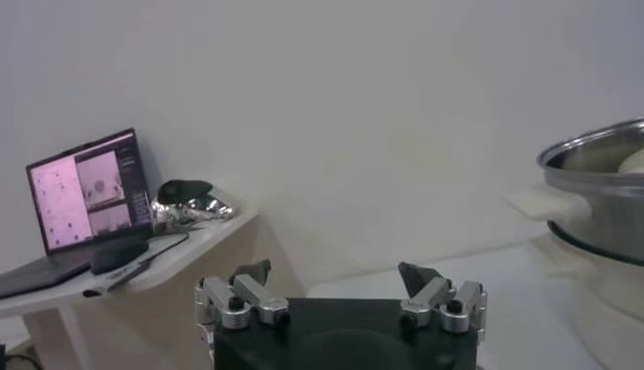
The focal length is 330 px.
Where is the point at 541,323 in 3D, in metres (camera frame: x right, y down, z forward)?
(0.290, 0.182, 0.436)

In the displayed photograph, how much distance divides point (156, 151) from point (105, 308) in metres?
0.506

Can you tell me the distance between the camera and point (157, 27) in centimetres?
76.2

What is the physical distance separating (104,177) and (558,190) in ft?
3.065

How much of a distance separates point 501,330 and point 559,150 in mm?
249

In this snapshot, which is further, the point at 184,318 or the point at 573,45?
the point at 184,318

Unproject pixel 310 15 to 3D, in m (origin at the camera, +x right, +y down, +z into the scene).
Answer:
(-0.027, -0.351, 0.676)

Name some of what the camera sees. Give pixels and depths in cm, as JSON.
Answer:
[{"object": "laptop", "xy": [87, 190], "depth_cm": 84.7}]

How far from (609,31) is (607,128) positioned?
0.285m

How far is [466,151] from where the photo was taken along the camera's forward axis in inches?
25.63

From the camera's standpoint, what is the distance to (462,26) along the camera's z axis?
0.614m

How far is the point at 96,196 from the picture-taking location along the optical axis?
840 millimetres

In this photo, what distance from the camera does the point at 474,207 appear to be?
0.666 meters

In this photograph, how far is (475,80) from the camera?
62.5cm

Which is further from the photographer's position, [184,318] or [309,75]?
[184,318]

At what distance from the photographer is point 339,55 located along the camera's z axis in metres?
0.677

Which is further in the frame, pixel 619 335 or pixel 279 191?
pixel 279 191

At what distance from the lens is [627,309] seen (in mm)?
283
